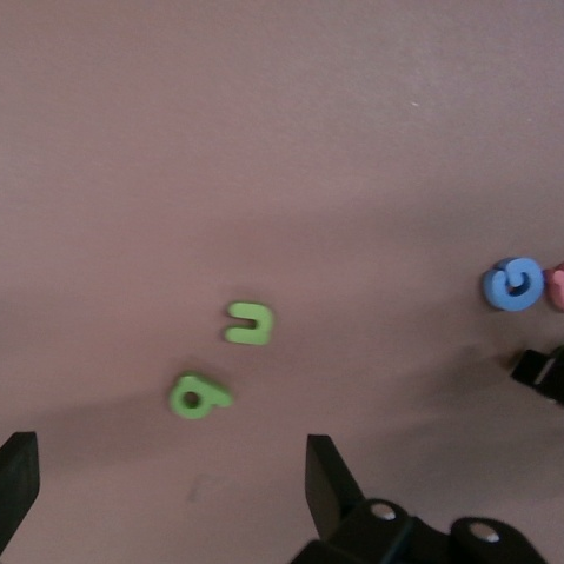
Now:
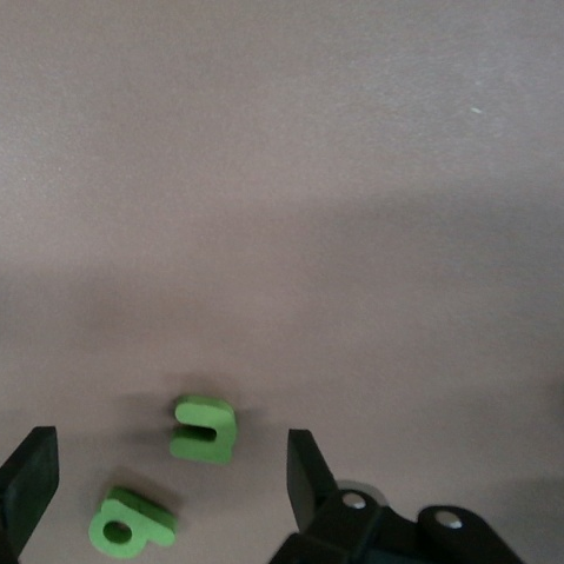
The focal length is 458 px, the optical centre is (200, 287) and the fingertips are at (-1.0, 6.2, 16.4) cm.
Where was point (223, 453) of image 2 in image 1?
[264, 337]
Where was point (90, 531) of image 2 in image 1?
[170, 402]
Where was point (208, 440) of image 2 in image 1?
[253, 328]
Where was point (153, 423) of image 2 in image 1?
[211, 321]
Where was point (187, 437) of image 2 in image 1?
[237, 327]
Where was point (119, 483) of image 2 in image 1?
[188, 368]
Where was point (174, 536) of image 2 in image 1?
[232, 399]
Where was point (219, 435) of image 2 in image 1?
[260, 324]
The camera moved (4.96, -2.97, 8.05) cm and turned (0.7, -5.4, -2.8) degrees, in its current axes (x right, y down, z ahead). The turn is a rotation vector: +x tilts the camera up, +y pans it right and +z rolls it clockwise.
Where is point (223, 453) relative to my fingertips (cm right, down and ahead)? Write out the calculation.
Same point in image 1: (264, 337)
Lens distortion: small
With the camera's turn undone = (264, 337) rotated by (-0.7, 5.4, 2.8) degrees = (306, 348)
Disparity in y = 348 - 453 = -105 px
Pixels from centre = 348 - 287 = 61 px
Depth = (focal length * move down - pixels from centre * move ahead) / disparity = (458 * (-2.97) - 61 * 8.05) / (-105) = (-1360.26 - 491.05) / (-105) = -1851.31 / (-105) = 17.6 cm
Right of the camera = (x - centre x) * depth / focal length = (223 - 200) * 17.6 / 458 = 0.9 cm
Down from the camera = (y - centre y) * depth / focal length = (453 - 287) * 17.6 / 458 = 6.4 cm
Offset = (right, down, depth) - fingertips = (0.9, 6.4, 17.6) - (-1.0, 6.2, 16.4) = (1.9, 0.2, 1.2) cm
Between the fingers? maybe
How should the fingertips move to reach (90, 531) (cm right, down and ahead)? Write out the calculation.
Same point in image 1: (170, 402)
Lens distortion: small
With the camera's turn undone = (170, 402) rotated by (-0.7, 5.4, 2.8) degrees = (207, 407)
Disparity in y = 407 - 531 = -124 px
Pixels from centre = 407 - 287 = 120 px
Depth = (focal length * move down - pixels from centre * move ahead) / disparity = (458 * (-2.97) - 120 * 8.05) / (-124) = (-1360.26 - 966) / (-124) = -2326.26 / (-124) = 18.8 cm
Right of the camera = (x - centre x) * depth / focal length = (90 - 200) * 18.8 / 458 = -4.5 cm
Down from the camera = (y - centre y) * depth / focal length = (531 - 287) * 18.8 / 458 = 10.0 cm
Offset = (right, down, depth) - fingertips = (-4.5, 10.0, 18.8) - (-1.0, 6.2, 16.4) = (-3.5, 3.8, 2.4) cm
Between the fingers? no
